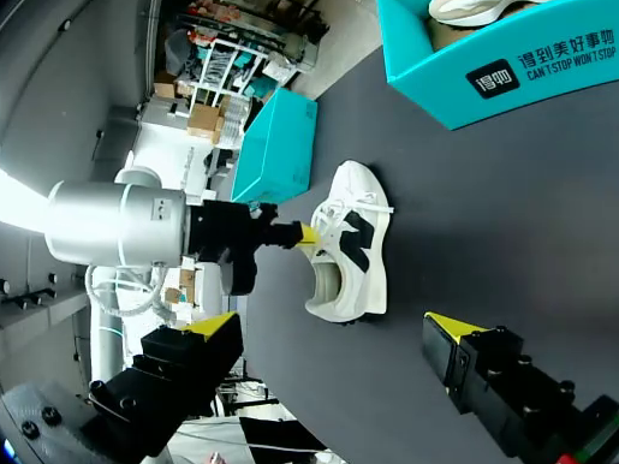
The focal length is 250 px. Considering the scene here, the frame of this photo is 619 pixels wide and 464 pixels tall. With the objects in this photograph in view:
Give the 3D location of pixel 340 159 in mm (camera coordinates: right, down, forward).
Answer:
(71, -169, 568)

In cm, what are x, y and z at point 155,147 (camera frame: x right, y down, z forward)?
(-307.4, -162.2, 411.8)

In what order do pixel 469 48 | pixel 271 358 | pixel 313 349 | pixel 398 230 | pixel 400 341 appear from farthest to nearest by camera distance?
pixel 271 358 → pixel 313 349 → pixel 398 230 → pixel 400 341 → pixel 469 48

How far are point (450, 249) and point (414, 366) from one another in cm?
18.3

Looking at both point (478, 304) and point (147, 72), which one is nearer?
point (478, 304)

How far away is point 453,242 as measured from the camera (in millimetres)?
299

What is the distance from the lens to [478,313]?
9.79 inches

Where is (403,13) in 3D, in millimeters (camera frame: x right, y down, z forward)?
(160, -401, 309)

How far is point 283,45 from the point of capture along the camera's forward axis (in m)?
2.653

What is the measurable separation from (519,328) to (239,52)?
3.838 meters

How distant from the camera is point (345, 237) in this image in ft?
1.279

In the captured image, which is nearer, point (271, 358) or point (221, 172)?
point (271, 358)

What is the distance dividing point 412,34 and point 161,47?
4.958 m

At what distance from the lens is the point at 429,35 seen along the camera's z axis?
1.112ft

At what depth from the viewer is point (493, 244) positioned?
0.247 m

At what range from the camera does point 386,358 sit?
36.6 cm

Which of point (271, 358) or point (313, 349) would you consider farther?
point (271, 358)

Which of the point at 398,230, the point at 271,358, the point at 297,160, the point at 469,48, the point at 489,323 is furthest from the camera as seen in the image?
the point at 271,358

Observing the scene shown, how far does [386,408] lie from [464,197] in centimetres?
36.2

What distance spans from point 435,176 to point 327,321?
369 mm

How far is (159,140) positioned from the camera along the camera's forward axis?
414.4 centimetres

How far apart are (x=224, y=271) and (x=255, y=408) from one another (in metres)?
3.642

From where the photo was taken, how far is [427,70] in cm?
21.0
